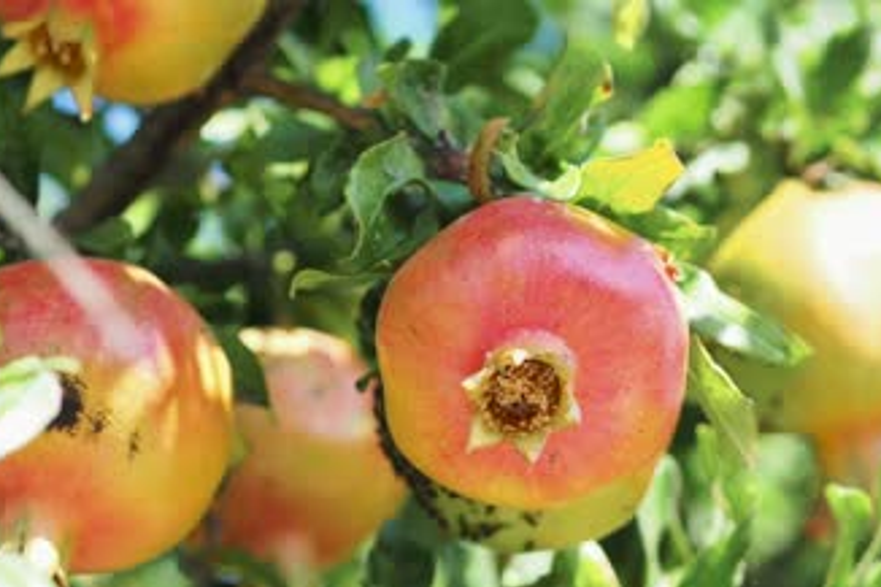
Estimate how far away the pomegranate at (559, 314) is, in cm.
99.6
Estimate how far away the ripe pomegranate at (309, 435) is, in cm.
119.8
